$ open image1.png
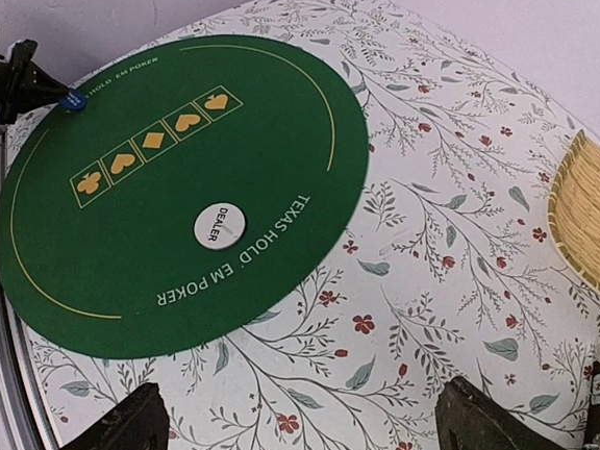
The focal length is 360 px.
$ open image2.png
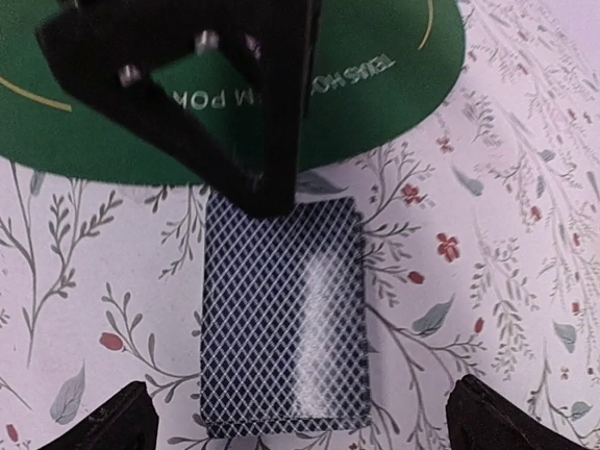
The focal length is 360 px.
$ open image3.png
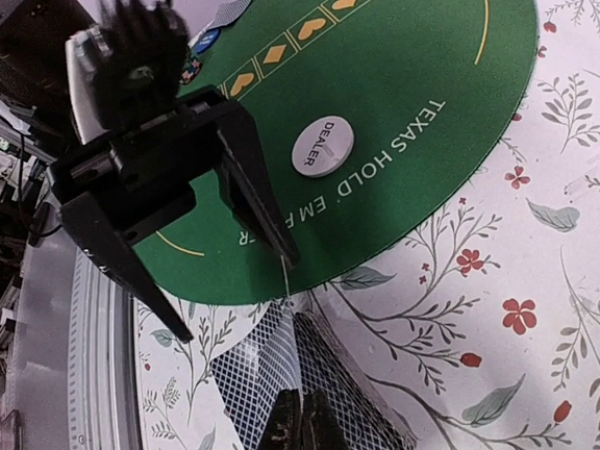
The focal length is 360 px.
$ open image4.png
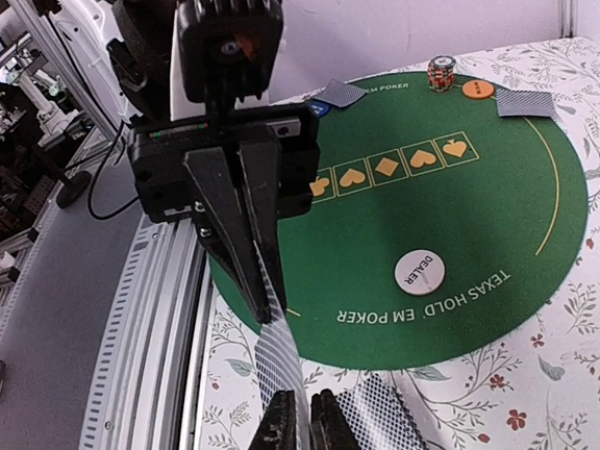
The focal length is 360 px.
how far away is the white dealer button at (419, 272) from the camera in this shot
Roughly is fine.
around 12 inches
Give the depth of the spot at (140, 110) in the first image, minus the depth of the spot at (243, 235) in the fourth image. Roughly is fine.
11 inches
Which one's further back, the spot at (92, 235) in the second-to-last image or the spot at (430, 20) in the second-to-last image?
the spot at (430, 20) in the second-to-last image
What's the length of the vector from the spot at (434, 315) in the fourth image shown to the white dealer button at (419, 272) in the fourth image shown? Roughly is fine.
around 2 inches
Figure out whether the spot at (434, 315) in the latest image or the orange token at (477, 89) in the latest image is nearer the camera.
the spot at (434, 315) in the latest image
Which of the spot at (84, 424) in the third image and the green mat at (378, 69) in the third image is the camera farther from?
the spot at (84, 424) in the third image
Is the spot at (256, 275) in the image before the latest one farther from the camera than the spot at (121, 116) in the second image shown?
yep
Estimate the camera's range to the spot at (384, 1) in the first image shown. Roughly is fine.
around 22 inches
